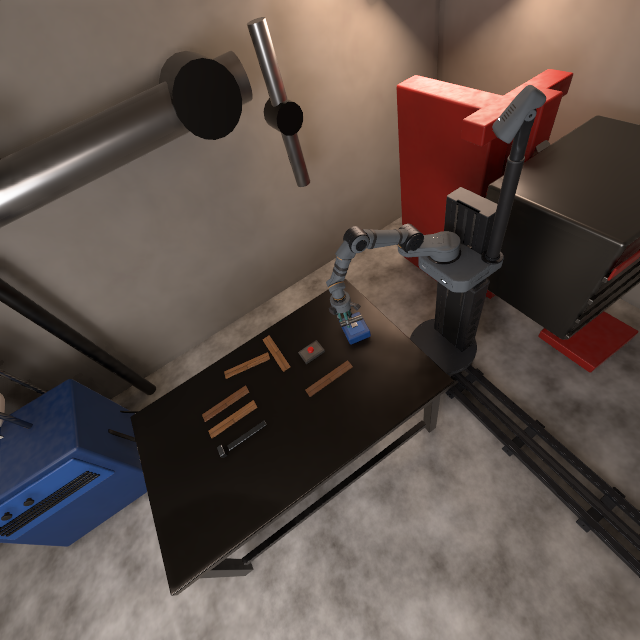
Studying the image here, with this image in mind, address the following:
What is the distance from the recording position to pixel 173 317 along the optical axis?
2.790m

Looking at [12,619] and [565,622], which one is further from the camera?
[12,619]

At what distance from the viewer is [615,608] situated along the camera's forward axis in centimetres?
155.7

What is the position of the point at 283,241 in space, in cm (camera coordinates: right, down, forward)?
(-31.8, -68.5, 290.6)

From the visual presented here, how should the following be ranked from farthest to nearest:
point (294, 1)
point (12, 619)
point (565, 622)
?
point (12, 619) → point (294, 1) → point (565, 622)

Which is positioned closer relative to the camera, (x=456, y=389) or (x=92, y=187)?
(x=92, y=187)

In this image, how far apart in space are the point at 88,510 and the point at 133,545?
0.374m

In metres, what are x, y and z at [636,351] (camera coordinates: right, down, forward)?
(2.088, 0.208, 2.198)

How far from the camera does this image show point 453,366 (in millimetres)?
2163

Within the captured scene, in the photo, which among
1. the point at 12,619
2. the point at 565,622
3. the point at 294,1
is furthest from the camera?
the point at 12,619

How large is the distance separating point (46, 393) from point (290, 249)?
202.7 centimetres

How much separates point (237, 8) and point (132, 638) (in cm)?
356.5

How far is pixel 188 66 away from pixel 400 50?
1.636 meters

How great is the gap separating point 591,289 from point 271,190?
2.091 metres

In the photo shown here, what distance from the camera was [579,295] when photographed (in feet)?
5.136

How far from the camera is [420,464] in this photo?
6.886ft

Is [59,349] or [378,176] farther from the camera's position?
[378,176]

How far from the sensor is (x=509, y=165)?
1139 mm

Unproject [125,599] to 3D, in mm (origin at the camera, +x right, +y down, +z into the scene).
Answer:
(-1188, 1708, 2035)

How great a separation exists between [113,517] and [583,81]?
4069 millimetres

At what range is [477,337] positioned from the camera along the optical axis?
2.515 meters

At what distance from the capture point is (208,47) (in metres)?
1.830

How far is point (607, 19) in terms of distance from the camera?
168.1cm
